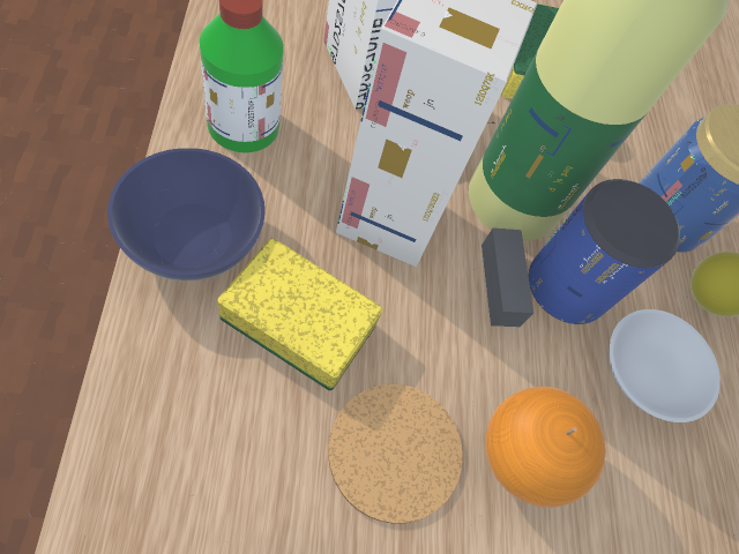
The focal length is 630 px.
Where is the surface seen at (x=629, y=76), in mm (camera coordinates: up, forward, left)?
(121, 375, -158)

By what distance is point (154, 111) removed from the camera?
139.6 centimetres

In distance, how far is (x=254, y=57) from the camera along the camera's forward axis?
1.506 ft

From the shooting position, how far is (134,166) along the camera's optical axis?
1.538 ft

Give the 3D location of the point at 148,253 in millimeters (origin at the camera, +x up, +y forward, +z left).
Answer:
(18, 475, 166)

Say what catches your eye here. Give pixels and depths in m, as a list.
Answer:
- coaster (395,454): 0.442 m
- sponge (299,313): 0.447 m
- bowl (664,366): 0.510 m

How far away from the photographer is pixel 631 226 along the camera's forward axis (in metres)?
0.434

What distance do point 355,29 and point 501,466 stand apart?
14.66 inches

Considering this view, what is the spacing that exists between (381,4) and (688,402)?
1.296 ft

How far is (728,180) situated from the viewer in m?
0.482

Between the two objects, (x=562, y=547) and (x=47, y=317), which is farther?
(x=47, y=317)

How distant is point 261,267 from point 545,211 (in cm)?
23.2

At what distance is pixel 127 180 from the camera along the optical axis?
18.38 inches

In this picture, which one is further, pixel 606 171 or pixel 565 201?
pixel 606 171

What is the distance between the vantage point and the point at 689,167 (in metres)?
0.498

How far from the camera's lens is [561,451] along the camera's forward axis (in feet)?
1.283

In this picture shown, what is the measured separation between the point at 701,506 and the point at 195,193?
0.459 metres

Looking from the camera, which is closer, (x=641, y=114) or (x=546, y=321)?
(x=641, y=114)
